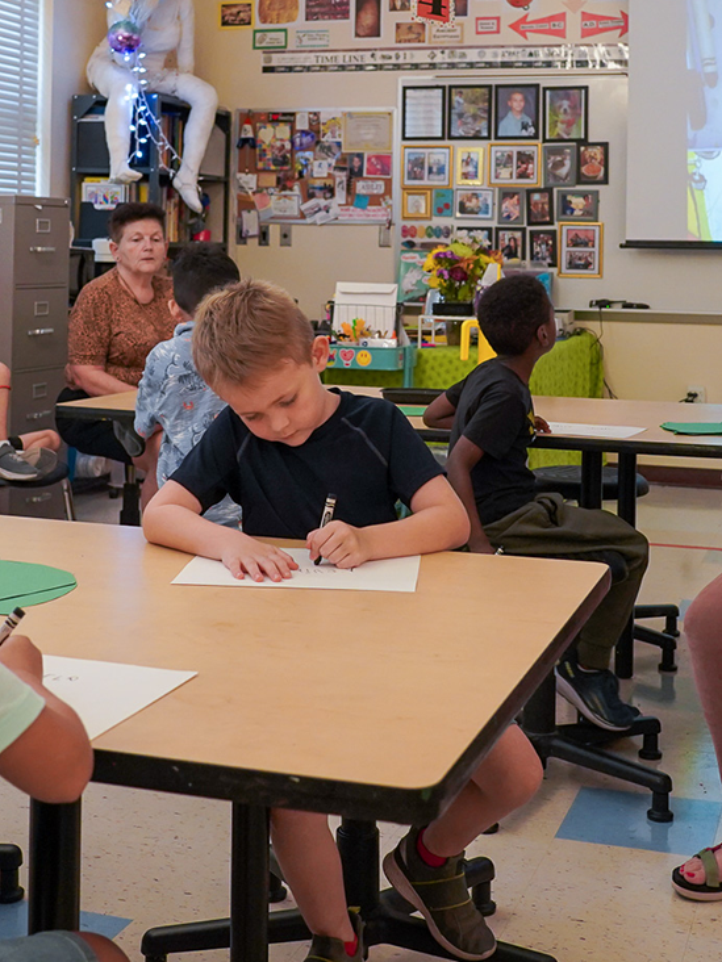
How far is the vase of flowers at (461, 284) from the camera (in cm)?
541.0
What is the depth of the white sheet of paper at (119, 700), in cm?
122.3
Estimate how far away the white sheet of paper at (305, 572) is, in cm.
169.5
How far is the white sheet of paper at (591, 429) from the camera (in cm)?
330.9
